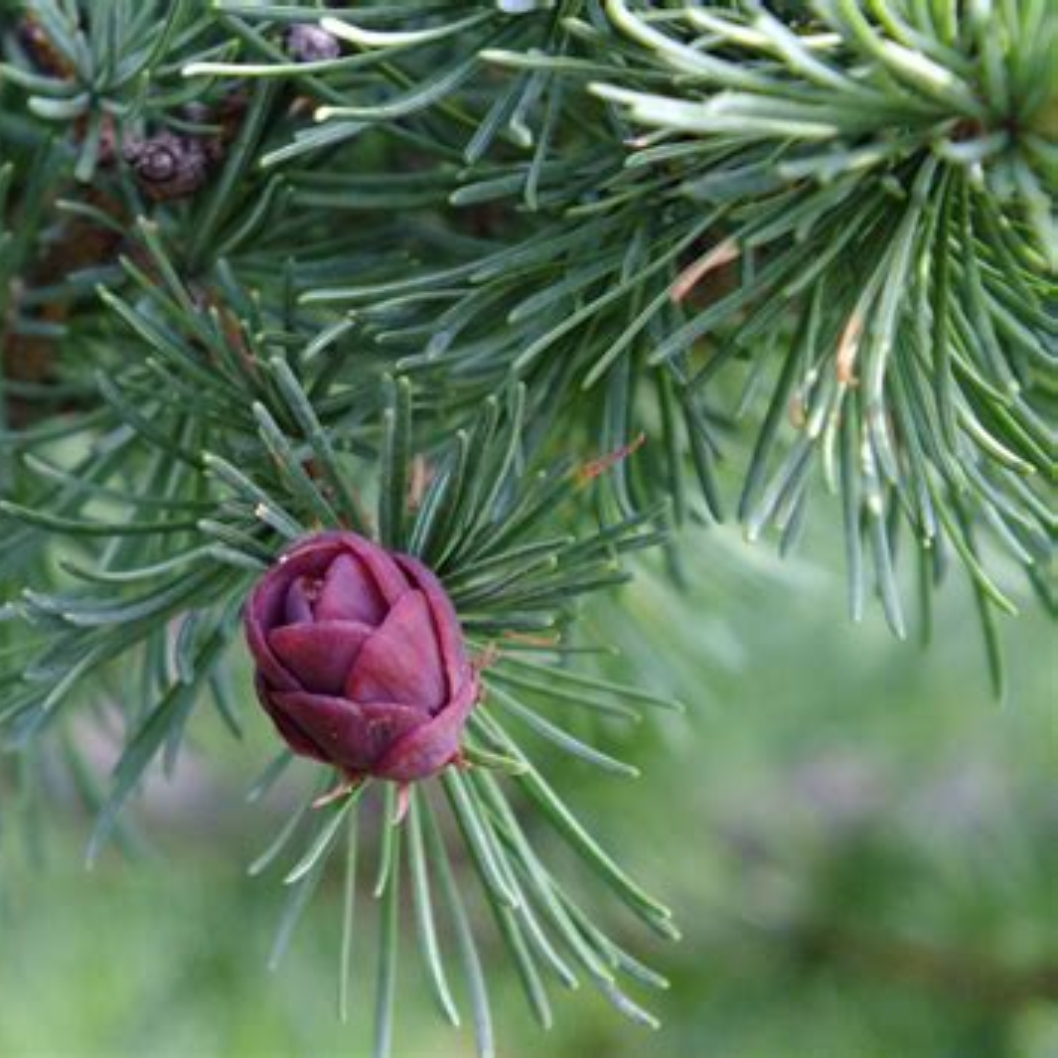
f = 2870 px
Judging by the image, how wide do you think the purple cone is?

1.3 cm.

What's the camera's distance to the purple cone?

17.3 cm.

